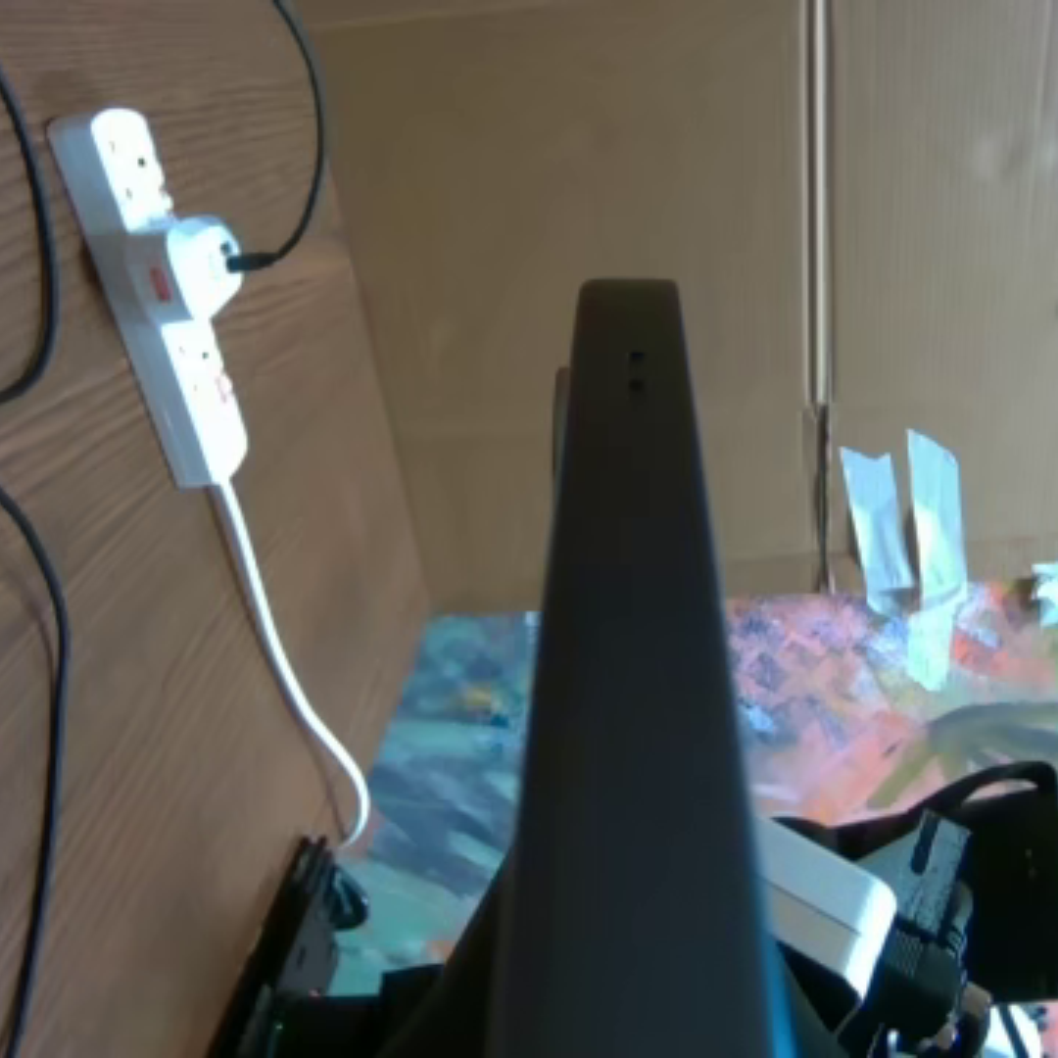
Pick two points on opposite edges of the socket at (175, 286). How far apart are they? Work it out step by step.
Physical size ≈ 20.2 cm
Opposite edges: (110, 109), (240, 459)
Size in the image = √((240 - 110)² + (459 - 109)²) = 373 px
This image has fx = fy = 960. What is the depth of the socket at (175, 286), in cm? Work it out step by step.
Depth = focal length × physical size / size in the image = 960 × 20.2 / 373 = 52.0 cm
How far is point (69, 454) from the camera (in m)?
0.471
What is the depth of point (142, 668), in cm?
51.7
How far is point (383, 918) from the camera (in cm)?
132.9
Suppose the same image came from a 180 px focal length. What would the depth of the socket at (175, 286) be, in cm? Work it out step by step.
Depth = focal length × physical size / size in the image = 180 × 20.2 / 373 = 9.7 cm
